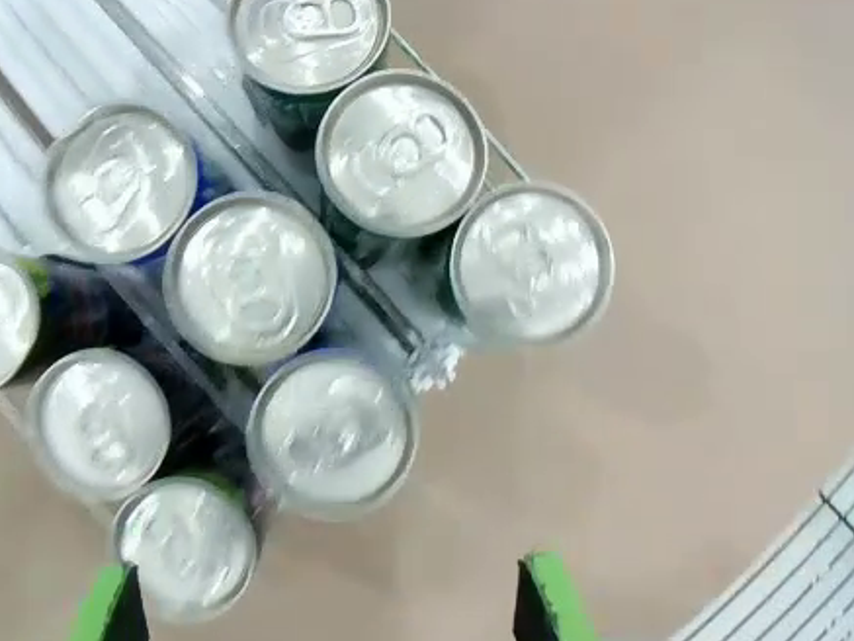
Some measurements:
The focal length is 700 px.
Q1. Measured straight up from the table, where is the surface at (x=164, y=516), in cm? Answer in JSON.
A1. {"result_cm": 12.5}

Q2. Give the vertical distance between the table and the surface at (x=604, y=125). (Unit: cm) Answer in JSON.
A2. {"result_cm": 0.0}

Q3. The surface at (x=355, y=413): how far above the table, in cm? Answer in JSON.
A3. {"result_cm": 14.1}

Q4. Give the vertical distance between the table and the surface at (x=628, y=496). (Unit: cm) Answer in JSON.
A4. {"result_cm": 0.0}

